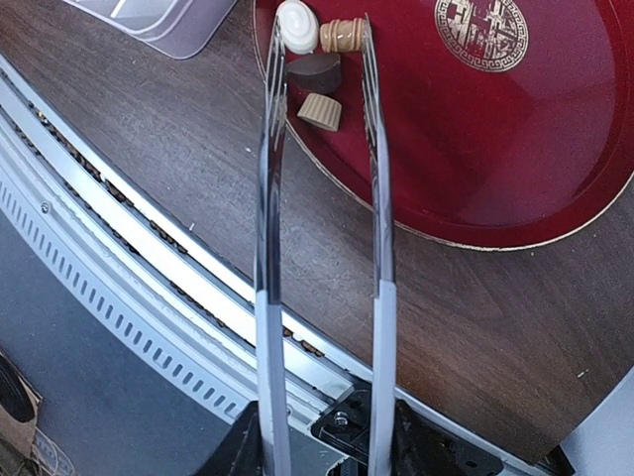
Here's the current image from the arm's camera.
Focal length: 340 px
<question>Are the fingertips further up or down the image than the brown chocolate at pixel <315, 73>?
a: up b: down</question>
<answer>b</answer>
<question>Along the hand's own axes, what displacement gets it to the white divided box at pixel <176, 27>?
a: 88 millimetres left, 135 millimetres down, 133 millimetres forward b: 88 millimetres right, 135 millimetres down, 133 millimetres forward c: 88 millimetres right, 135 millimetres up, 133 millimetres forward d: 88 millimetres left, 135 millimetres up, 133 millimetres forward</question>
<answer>d</answer>
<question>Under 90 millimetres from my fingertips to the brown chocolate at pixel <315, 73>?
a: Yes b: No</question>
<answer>b</answer>
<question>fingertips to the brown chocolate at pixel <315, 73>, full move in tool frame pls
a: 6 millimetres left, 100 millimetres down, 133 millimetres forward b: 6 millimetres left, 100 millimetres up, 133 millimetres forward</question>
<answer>b</answer>
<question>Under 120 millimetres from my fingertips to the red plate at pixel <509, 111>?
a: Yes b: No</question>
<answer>b</answer>
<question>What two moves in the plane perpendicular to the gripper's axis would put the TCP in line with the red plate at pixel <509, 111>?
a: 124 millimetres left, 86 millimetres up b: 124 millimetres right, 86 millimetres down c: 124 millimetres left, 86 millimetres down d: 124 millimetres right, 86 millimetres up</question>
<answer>d</answer>
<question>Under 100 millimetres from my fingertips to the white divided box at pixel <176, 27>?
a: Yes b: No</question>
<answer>b</answer>
